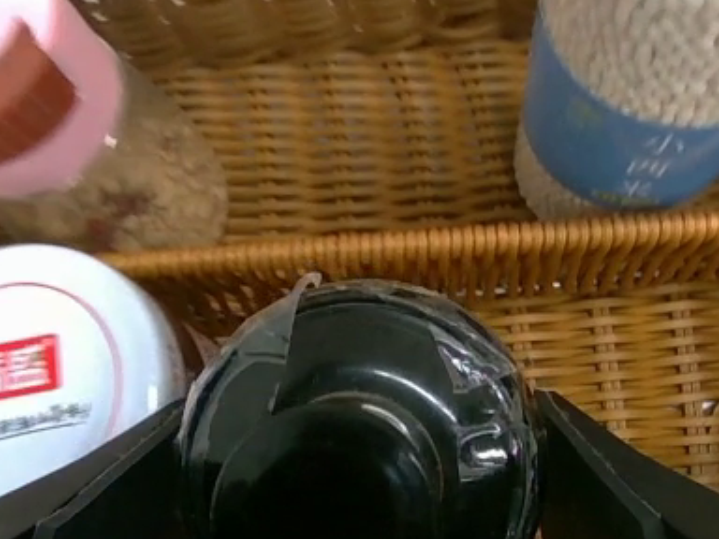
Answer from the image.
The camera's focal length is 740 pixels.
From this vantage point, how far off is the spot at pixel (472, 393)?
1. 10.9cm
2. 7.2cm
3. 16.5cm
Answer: 1. 10.9cm
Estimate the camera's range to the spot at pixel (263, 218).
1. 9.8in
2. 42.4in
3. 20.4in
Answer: 1. 9.8in
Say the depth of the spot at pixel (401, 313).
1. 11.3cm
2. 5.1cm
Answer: 1. 11.3cm
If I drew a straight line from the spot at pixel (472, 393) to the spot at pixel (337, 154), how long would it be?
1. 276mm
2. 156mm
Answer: 2. 156mm
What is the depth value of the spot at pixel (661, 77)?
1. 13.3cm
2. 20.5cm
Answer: 1. 13.3cm
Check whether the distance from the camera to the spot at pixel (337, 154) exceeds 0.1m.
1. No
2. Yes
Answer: 2. Yes
